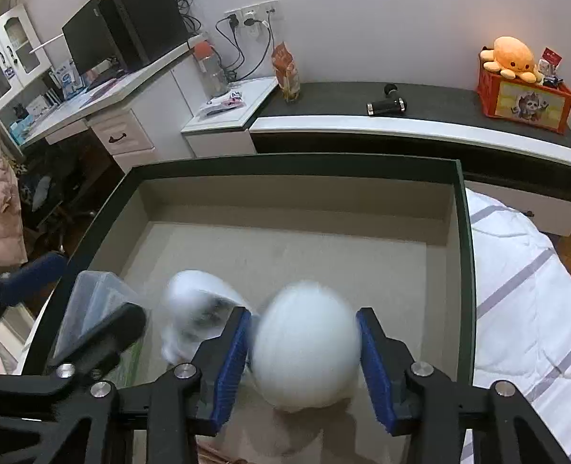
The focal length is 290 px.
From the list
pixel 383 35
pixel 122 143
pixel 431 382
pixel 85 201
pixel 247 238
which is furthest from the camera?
pixel 85 201

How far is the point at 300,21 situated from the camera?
91.5cm

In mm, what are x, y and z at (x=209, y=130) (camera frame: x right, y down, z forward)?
(-283, -377, 1019)

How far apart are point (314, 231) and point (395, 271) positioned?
6.8 cm

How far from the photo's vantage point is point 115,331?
0.103m

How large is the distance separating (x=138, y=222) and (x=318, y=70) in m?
1.068

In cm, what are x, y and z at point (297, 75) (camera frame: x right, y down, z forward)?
(4.0, -60.4, 101.5)

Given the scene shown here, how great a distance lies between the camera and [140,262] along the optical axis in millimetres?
249

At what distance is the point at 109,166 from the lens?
2.132 m

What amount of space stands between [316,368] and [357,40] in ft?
3.769

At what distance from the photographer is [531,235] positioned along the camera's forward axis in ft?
0.552

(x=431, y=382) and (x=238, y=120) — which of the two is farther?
(x=238, y=120)

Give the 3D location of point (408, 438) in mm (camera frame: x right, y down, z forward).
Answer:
(64, 109, 117)

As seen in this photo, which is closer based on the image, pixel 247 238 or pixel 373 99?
pixel 247 238

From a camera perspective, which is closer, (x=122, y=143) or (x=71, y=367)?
(x=71, y=367)

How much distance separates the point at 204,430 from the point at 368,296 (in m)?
0.137

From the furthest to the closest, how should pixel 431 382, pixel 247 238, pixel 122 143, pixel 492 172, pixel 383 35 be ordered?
pixel 122 143
pixel 383 35
pixel 492 172
pixel 247 238
pixel 431 382

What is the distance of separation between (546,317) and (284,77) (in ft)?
3.495

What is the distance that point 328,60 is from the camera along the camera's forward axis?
1019 millimetres

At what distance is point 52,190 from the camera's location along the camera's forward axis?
4.451 feet

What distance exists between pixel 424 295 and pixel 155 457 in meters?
0.168

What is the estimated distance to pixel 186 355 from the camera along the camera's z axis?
13.8cm

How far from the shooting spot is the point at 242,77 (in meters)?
1.198
